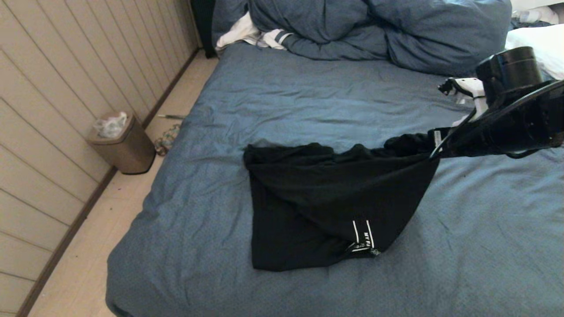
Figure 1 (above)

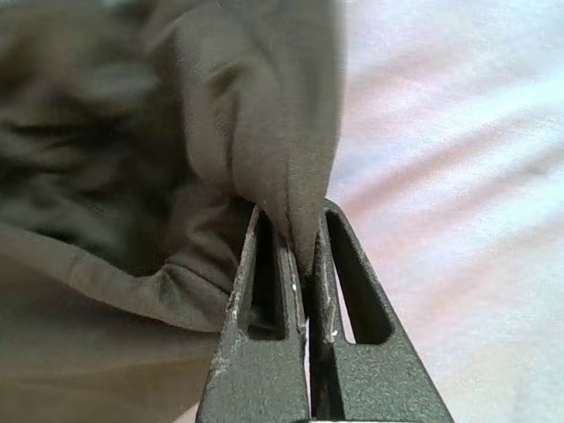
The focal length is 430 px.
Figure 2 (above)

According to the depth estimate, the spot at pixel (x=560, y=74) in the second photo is 22.6 centimetres from the camera.
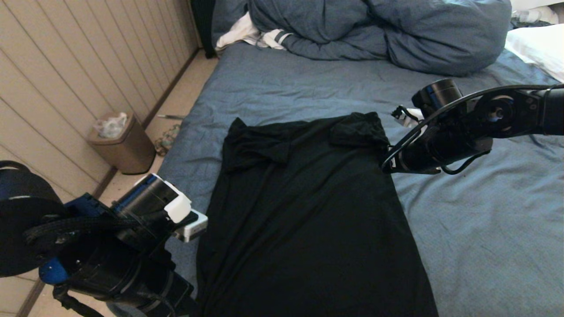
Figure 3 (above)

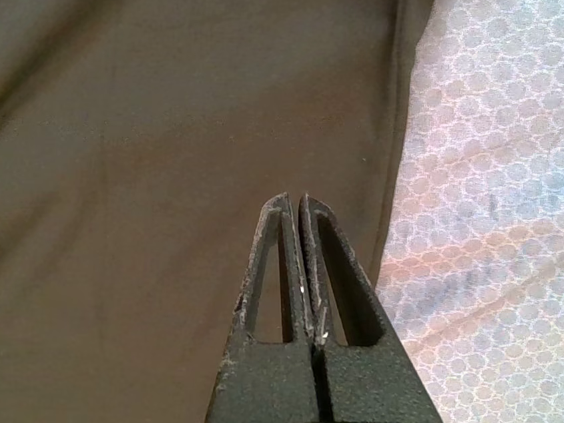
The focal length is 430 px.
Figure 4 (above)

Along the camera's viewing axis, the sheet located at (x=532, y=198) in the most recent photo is 16.7 centimetres out.
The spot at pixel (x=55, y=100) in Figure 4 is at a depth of 16.5 centimetres.
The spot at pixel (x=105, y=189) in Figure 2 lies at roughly 22.2 centimetres from the camera.
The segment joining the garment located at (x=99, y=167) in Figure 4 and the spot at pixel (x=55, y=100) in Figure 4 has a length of 3.1 centimetres.
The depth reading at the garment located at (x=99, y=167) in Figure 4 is 16.9 centimetres.
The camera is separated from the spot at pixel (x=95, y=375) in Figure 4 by 19.9 centimetres.
